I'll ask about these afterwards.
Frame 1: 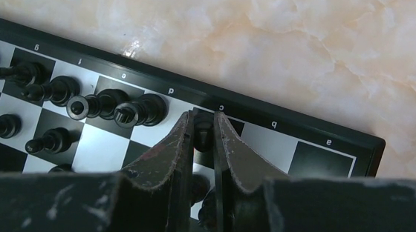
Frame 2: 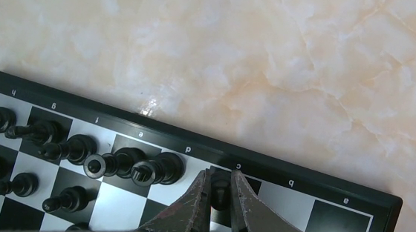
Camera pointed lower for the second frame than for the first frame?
no
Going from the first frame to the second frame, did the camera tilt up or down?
up
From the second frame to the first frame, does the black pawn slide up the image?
yes
